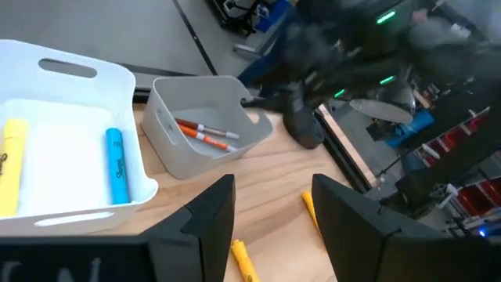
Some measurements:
**Does nudging the yellow highlighter located at (16, 125) on its left side, as the camera sees it, move it farther or closer, relative to the yellow marker located at (239, 251)?
a: farther
b: closer**
b

**If your gaze crosses the photo side to side and lands on the yellow marker located at (239, 251) earlier than the yellow highlighter located at (16, 125), which edge is it heading toward, right or left?
a: left
b: right**
a

**If the image were displayed upside down on a monitor, which of the yellow highlighter located at (16, 125) or the yellow marker located at (239, 251) would a viewer see further down the screen?
a: the yellow highlighter
b: the yellow marker**
a

